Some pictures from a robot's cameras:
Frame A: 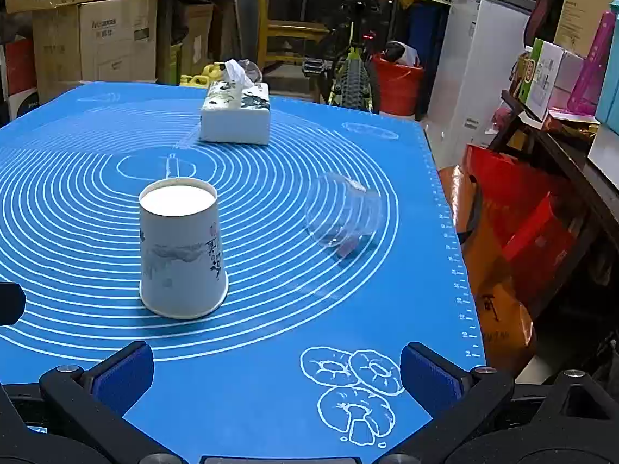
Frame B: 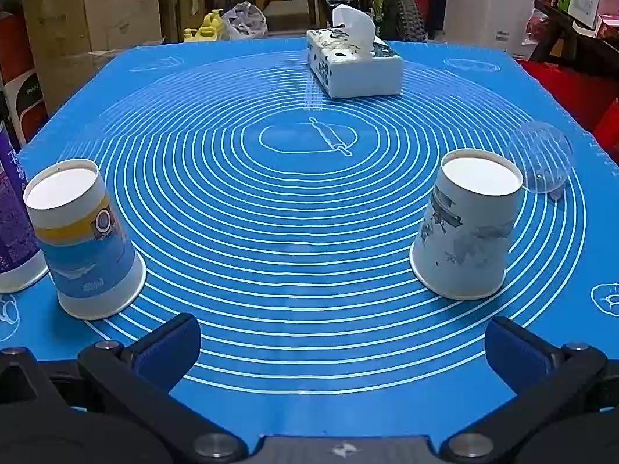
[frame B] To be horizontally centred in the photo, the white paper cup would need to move left.
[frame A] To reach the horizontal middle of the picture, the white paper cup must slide right.
